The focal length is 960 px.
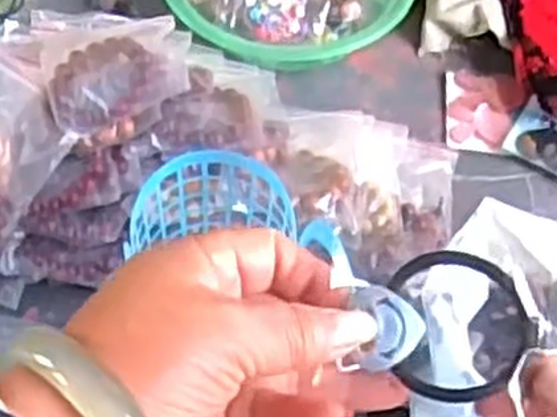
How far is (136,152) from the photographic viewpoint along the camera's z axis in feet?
2.436

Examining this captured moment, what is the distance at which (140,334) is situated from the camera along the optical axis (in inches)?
10.64

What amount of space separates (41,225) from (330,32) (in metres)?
0.328

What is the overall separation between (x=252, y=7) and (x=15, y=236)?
0.296 metres

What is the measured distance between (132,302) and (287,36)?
2.027ft

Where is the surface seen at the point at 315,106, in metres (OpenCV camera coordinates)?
(0.035, -0.096, 0.900)

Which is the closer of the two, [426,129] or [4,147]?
[4,147]

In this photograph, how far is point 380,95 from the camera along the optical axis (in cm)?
89.6

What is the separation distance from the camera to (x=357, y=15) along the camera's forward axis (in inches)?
35.49

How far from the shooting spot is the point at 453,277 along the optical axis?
638 mm

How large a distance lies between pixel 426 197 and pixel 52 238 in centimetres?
31.1

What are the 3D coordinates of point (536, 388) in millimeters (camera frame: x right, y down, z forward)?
(86, 60, 320)

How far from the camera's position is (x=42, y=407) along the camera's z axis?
0.258 m

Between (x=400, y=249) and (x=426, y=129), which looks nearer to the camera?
(x=400, y=249)

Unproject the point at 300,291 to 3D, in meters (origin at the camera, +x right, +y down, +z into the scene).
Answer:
(0.008, 0.028, 0.329)

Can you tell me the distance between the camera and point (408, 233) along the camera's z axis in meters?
0.772

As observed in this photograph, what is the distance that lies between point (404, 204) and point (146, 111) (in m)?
0.225

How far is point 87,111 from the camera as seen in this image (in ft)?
2.381

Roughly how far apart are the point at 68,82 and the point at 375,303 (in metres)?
0.478

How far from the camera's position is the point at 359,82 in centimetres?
90.0
